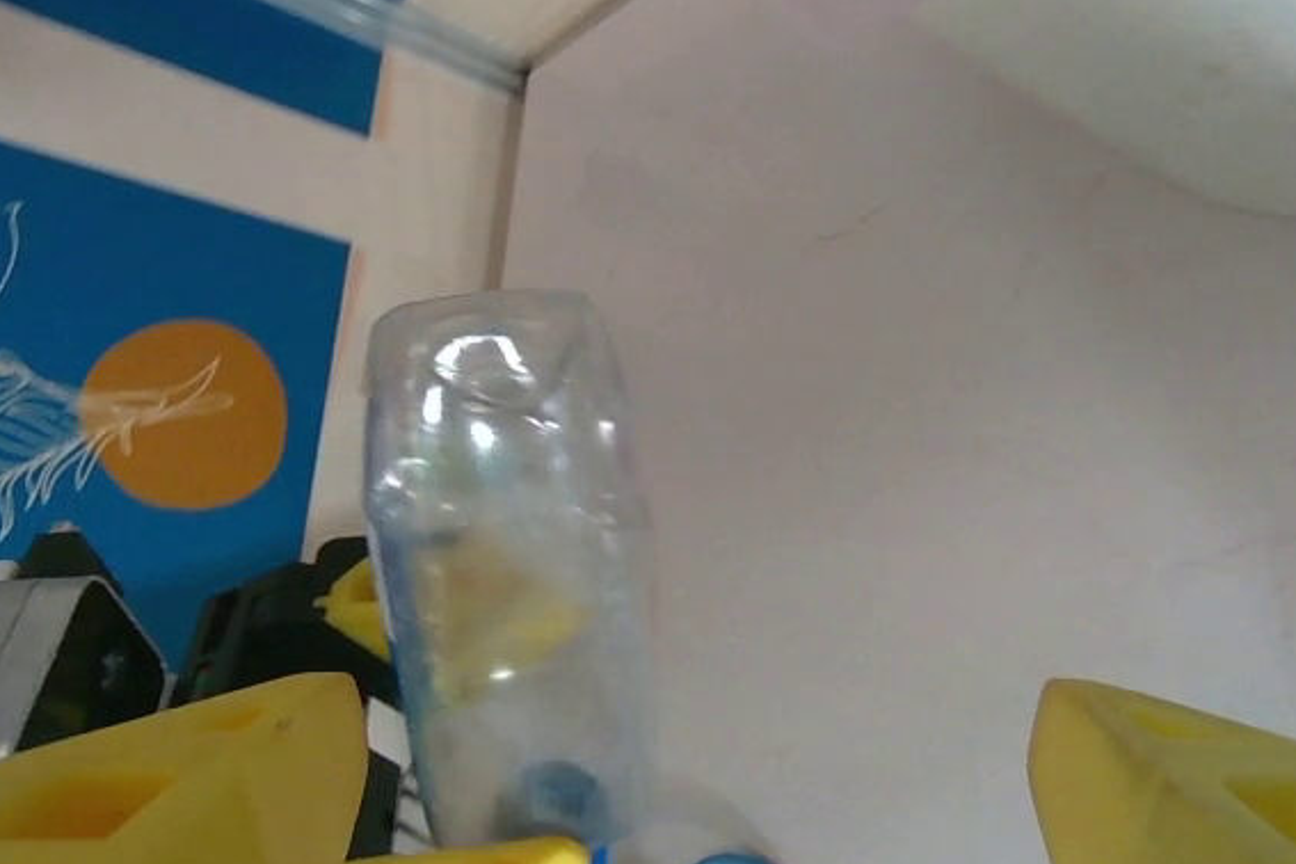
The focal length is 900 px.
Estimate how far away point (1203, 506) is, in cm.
35.9
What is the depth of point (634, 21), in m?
0.788
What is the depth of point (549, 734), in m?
0.181
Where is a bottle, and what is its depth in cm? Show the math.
Pixel: (504, 506)
Endpoints: (376, 570), (648, 568)
Apparent span = √((648 - 376)² + (570 - 568)²) = 272 px
Actual span ≈ 5.1 cm
Depth = focal length · actual span / apparent span = 900 · 5.1 / 272 = 16.9 cm
